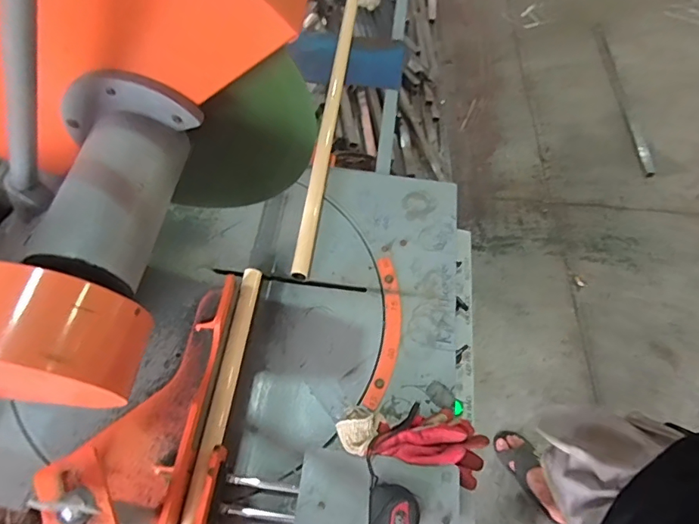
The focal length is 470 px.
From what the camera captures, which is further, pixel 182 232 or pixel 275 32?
pixel 182 232

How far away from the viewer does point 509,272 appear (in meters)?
1.64

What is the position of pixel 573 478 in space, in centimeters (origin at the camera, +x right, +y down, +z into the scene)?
(33.7, 32.6, 71.2)

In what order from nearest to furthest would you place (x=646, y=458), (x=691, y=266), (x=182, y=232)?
1. (x=646, y=458)
2. (x=182, y=232)
3. (x=691, y=266)

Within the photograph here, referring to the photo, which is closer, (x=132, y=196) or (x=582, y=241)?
(x=132, y=196)

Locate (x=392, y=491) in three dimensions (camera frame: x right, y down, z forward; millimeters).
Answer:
(52, 276, 570)

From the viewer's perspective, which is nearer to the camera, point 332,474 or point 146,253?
point 146,253

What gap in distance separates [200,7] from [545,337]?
1.47 meters

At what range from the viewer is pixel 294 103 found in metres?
0.46

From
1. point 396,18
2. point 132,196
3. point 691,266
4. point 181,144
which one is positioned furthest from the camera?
point 691,266

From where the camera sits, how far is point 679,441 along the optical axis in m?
0.57

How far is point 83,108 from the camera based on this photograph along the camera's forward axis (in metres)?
0.43

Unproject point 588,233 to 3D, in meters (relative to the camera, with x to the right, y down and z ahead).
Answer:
(0.888, -0.105, 1.752)

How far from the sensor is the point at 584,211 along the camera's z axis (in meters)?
1.80

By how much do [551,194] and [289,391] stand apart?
59.97 inches

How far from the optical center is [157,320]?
737 mm

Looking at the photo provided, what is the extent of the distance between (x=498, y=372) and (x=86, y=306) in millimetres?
1343

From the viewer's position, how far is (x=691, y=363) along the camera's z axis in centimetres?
153.4

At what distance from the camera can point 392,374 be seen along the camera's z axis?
0.71 metres

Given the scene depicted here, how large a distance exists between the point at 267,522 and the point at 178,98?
50.5cm

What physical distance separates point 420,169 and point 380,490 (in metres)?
1.36

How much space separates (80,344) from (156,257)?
0.50 metres

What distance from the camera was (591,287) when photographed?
1.63 meters
